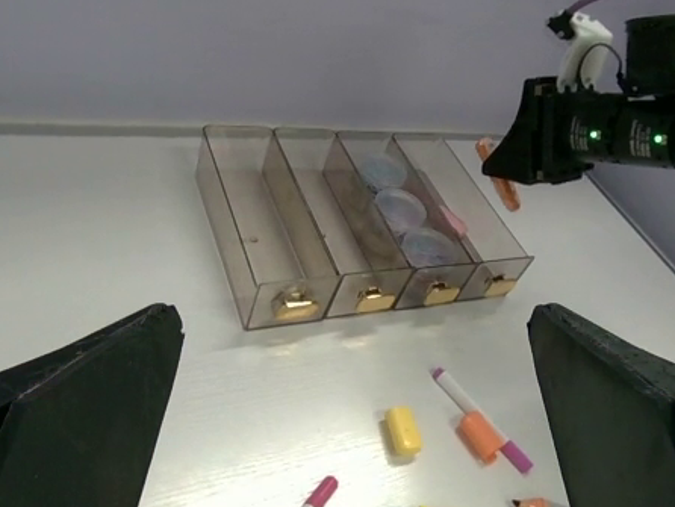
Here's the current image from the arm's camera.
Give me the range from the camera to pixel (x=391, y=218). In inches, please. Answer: Depth: 24.9 in.
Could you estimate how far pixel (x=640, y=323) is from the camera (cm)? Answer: Its depth is about 71.6 cm.
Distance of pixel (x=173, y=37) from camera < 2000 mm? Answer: yep
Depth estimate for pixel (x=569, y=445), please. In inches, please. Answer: It's 4.7 in away.
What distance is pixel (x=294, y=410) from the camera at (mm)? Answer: Maybe 496 mm.
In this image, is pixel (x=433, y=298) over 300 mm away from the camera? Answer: yep
